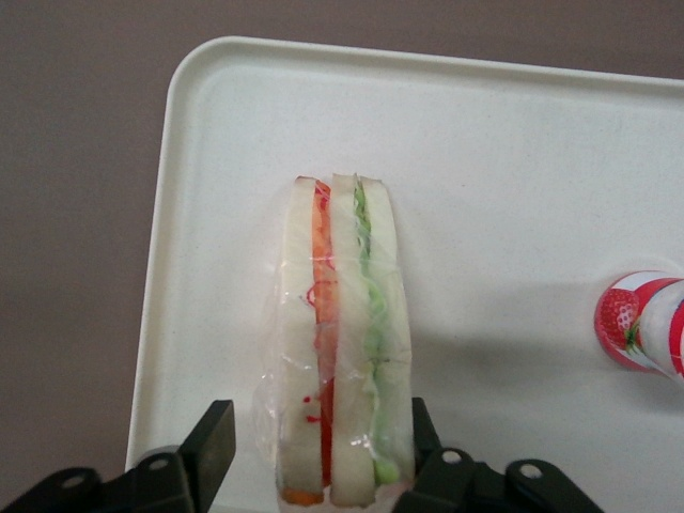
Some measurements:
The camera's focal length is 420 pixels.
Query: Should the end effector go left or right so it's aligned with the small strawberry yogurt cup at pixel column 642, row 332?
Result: right
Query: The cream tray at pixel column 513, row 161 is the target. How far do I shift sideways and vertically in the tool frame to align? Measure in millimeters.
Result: right 98 mm, up 95 mm
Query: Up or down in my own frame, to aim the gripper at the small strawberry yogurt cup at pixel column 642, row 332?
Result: up
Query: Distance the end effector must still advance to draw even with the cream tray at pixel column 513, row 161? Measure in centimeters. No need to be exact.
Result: ~6 cm
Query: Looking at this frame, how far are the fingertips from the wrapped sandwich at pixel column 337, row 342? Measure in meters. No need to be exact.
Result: ~0.04 m
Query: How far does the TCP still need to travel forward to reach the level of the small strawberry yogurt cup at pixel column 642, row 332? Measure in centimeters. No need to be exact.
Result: ~1 cm
